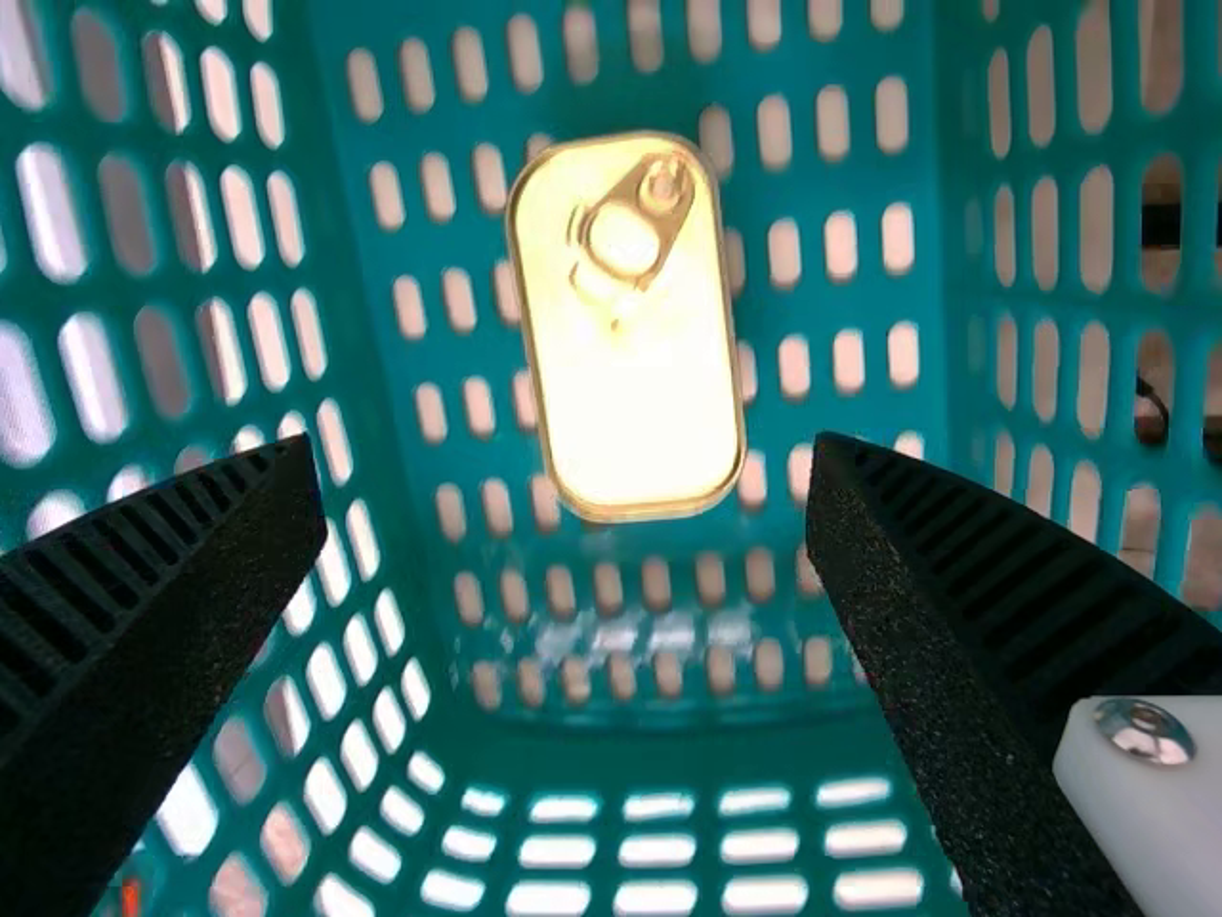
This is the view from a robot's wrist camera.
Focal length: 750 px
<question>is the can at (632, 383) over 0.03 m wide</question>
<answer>Yes</answer>
